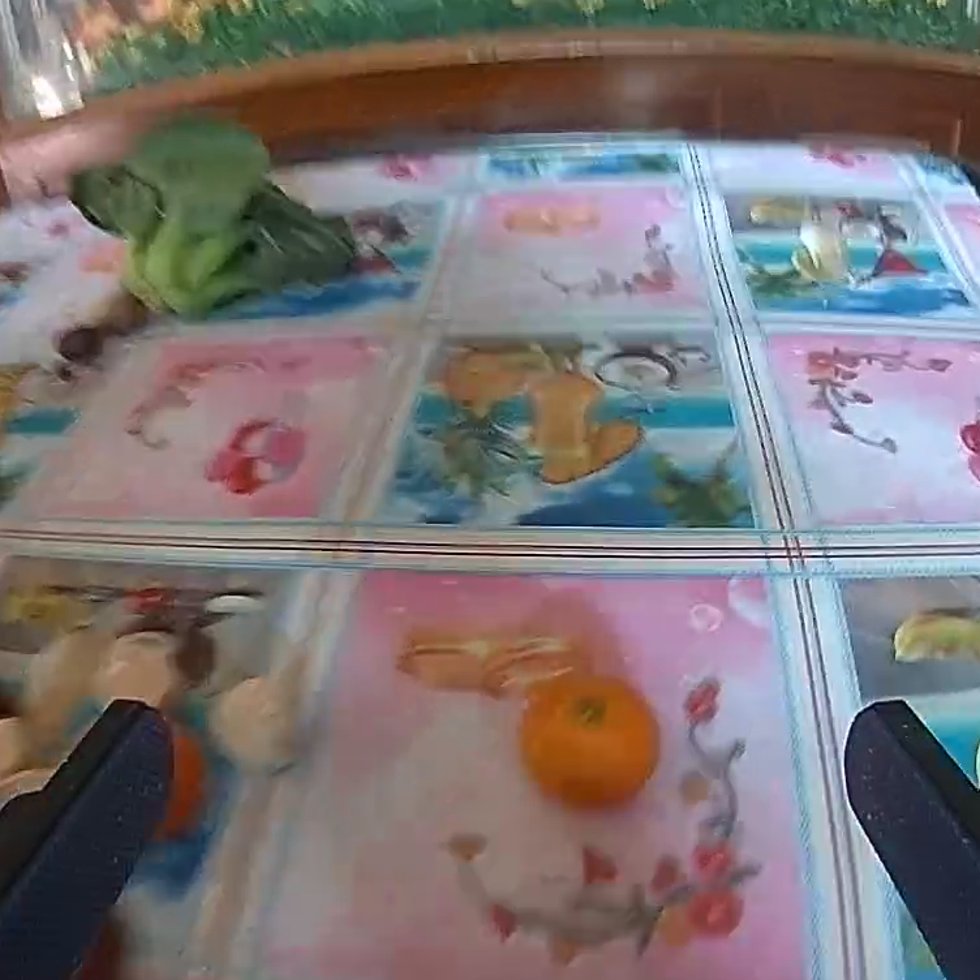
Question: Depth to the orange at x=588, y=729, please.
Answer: 16.2 cm

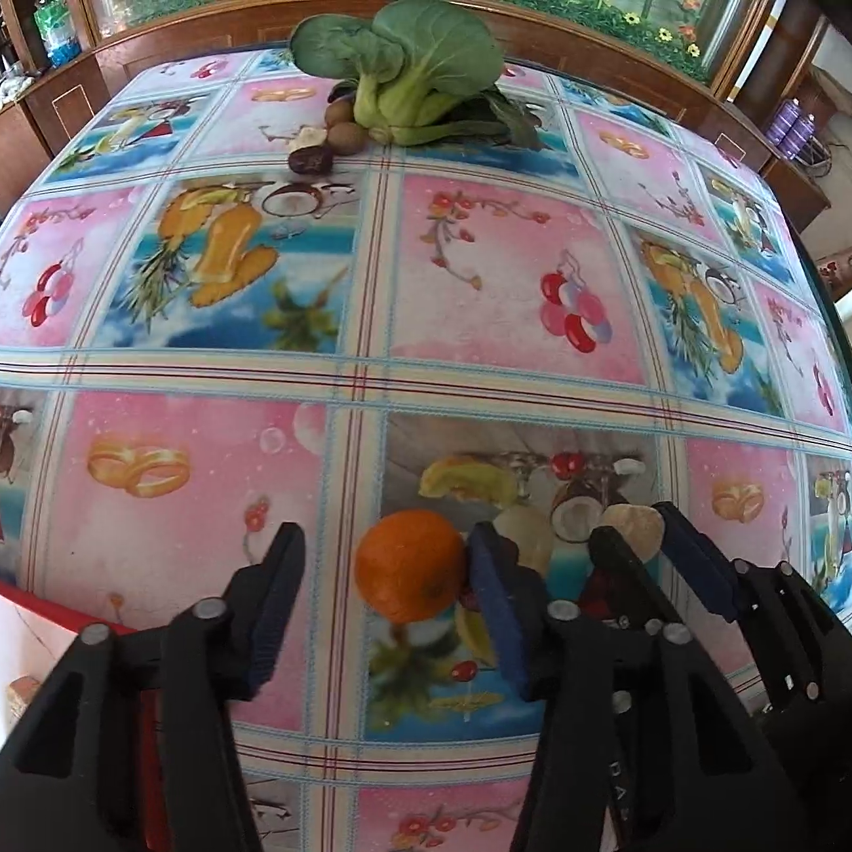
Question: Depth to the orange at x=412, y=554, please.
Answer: 10.9 cm

